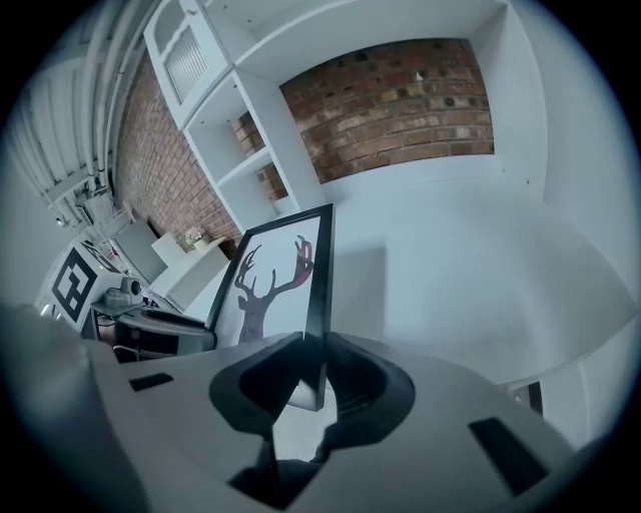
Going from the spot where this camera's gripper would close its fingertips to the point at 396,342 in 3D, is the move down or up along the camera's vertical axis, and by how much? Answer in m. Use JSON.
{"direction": "down", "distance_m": 0.035}

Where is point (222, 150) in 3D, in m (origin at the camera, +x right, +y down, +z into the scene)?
(-0.362, -0.416, 0.452)

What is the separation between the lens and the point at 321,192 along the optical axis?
0.561 meters

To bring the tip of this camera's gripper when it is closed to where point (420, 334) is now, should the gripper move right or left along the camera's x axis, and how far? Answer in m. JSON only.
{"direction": "right", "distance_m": 0.117}

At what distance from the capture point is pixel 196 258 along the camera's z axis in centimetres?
95.0

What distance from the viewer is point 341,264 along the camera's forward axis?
27.3 centimetres

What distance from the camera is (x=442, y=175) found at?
39.9cm

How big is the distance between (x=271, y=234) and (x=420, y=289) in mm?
204

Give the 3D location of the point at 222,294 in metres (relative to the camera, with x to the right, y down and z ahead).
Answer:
(-0.110, 0.041, 0.158)

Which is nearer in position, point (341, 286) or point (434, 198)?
point (341, 286)

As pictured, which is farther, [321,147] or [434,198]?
[321,147]

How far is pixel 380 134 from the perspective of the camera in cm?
45.1

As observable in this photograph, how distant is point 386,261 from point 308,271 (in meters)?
0.154

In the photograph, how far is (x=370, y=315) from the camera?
0.577 feet

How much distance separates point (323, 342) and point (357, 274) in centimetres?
15.1

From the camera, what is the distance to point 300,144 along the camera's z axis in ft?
1.476

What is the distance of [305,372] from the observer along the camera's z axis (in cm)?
9.8

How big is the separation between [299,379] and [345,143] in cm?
69.9

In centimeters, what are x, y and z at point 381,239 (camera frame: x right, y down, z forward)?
(12.6, -3.8, 28.3)

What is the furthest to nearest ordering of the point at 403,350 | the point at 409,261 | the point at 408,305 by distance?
the point at 409,261
the point at 408,305
the point at 403,350

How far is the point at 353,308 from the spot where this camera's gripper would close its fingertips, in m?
0.103

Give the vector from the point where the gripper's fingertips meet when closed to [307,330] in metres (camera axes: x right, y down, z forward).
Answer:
(0.000, 0.002, 0.005)

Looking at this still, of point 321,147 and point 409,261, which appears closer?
point 409,261

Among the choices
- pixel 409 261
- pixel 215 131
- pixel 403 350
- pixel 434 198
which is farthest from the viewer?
pixel 215 131

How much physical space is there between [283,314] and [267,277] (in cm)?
4.4

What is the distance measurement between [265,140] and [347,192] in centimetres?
35.3

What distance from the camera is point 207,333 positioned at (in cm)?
13.5
